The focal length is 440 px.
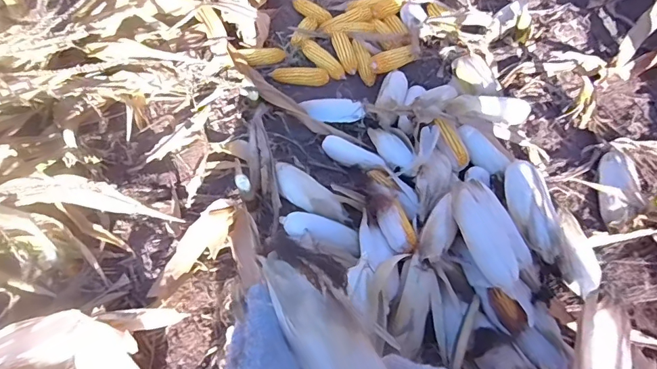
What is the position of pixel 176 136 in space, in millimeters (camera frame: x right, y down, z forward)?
(-389, -123, 1102)

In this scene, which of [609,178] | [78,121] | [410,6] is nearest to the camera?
[609,178]

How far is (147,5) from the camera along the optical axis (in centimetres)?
123.5

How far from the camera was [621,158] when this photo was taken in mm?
971

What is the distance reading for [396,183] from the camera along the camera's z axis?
990 millimetres

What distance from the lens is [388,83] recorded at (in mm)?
1202

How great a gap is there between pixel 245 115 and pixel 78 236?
1.662 feet

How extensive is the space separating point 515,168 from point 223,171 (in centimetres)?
67.2

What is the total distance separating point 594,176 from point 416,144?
39.5 cm

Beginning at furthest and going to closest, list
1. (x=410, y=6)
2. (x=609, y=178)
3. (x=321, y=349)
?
(x=410, y=6) → (x=609, y=178) → (x=321, y=349)

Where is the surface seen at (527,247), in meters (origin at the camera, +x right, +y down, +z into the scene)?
(0.374, 0.117, 0.861)

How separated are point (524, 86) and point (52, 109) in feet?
4.25

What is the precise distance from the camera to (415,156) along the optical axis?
101.5 cm

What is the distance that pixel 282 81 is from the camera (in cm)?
126.6

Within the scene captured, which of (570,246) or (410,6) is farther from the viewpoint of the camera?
(410,6)

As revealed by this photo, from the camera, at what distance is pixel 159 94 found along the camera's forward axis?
1283 mm

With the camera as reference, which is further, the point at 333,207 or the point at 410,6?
the point at 410,6

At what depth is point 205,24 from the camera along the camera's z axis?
1.29 metres

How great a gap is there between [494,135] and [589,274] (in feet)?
1.18

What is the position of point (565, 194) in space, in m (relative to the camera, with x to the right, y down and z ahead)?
(0.512, 0.019, 0.982)

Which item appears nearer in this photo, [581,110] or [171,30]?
[581,110]

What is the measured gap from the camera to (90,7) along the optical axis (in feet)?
3.44

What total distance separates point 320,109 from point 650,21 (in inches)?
34.77
